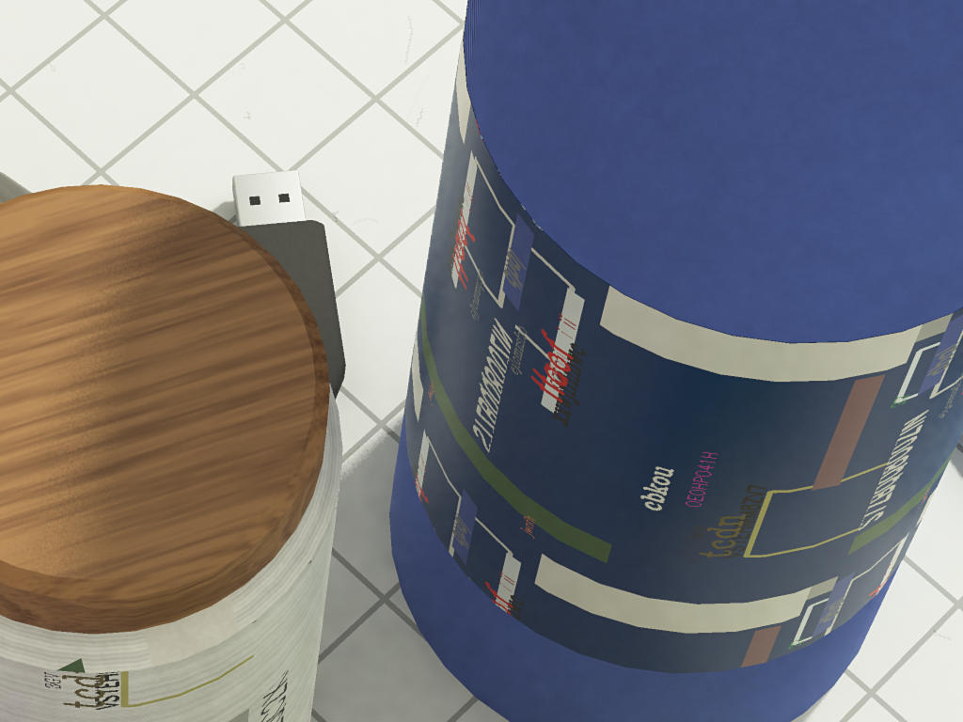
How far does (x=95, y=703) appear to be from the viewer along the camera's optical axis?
0.48 meters

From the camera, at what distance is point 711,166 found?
44.3cm

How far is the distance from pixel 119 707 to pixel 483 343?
0.257 ft

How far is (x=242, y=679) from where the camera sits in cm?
49.5

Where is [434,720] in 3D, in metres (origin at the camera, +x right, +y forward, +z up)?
(-0.008, 0.615, -0.061)

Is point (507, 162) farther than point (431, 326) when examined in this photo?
No

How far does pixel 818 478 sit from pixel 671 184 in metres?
0.08

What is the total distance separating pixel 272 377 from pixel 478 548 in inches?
4.17

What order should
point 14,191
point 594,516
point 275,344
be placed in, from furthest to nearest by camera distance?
point 14,191 > point 594,516 > point 275,344

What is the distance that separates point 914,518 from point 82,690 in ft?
0.49

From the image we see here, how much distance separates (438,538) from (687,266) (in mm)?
133

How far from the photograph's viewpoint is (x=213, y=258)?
0.48 meters

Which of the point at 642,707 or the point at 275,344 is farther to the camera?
the point at 642,707

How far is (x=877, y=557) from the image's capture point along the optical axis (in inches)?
22.23

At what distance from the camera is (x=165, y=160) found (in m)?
0.66

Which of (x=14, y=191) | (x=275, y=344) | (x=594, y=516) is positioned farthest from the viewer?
(x=14, y=191)

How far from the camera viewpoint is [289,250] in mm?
642

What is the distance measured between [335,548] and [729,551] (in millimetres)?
110

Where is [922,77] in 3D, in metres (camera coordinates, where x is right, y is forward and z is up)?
(0.051, 0.419, 0.033)

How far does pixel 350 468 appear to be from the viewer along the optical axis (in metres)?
0.64

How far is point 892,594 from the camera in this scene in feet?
2.08

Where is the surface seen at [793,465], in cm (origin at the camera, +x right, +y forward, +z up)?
(4.4, 51.1, -1.5)

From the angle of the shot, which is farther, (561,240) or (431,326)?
(431,326)
